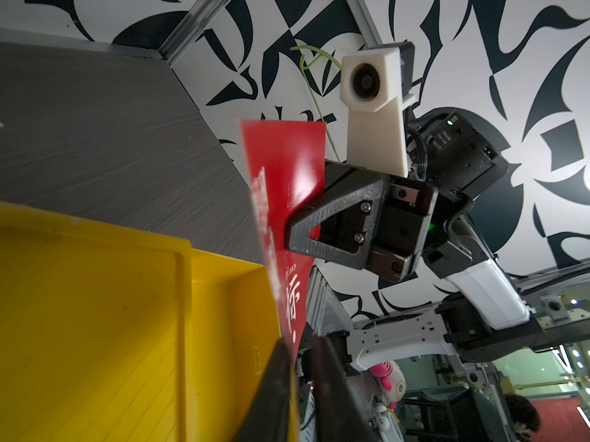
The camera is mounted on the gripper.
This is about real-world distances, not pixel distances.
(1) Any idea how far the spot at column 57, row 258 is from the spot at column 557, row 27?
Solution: 815 mm
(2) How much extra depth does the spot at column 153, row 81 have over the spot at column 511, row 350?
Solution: 195 mm
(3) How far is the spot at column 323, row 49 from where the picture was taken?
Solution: 594 mm
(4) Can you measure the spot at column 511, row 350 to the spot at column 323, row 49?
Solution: 668 mm
